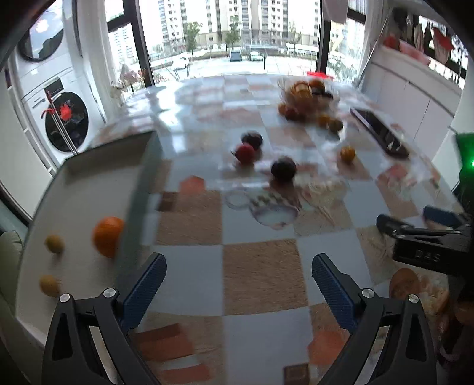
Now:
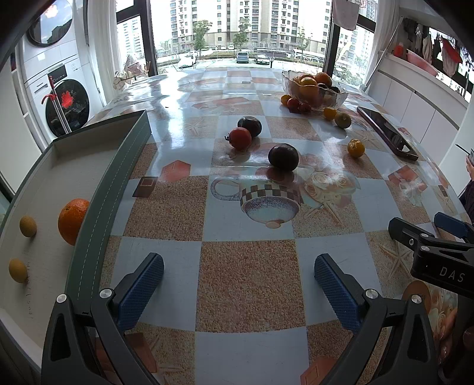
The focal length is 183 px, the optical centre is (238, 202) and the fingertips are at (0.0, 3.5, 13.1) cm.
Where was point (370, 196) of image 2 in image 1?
[360, 197]
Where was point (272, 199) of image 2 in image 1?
[276, 206]
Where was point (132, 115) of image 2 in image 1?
[141, 135]
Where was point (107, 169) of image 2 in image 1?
[131, 188]
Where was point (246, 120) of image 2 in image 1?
[248, 136]
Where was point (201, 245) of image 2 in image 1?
[221, 248]
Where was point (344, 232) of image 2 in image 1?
[337, 229]
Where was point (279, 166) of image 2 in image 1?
[280, 177]
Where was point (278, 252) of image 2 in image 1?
[283, 249]
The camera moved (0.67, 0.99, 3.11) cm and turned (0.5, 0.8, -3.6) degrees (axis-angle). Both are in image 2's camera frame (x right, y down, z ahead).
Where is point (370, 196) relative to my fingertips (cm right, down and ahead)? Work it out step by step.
In image 1: (360, 197)
Lens distortion: too large to triangulate
Depth ≈ 14.9 cm
Right of the camera ≈ 13.3 cm
Down from the camera ≈ -0.6 cm
Offset = (right, down, depth) - fingertips = (13.3, -0.6, 14.9) - (0.0, 3.5, 13.1) = (13.3, -4.1, 1.8) cm
Between the fingers? no
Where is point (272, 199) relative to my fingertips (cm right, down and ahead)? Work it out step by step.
In image 1: (276, 206)
Lens distortion: small
With the camera's turn undone = (276, 206) rotated by (-0.5, -0.8, 3.6) degrees = (273, 210)
Shift in y = 210 - 199 = 11 px
Pixels from centre = 210 - 202 = 8 px
Depth = (focal length × move down - pixels from centre × move ahead) / shift = (183 × 0.99 - 8 × 3.11) / 11 = (181.17 - 24.88) / 11 = 156.29 / 11 = 14.2 cm
Right of the camera = (x - centre x) × depth / focal length = (272 - 238) × 14.2 / 183 = 2.6 cm
Down from the camera = (y - centre y) × depth / focal length = (199 - 202) × 14.2 / 183 = -0.2 cm
Offset = (right, down, depth) - fingertips = (2.6, -0.2, 14.2) - (0.0, 3.5, 13.1) = (2.6, -3.7, 1.1) cm
Between the fingers? no
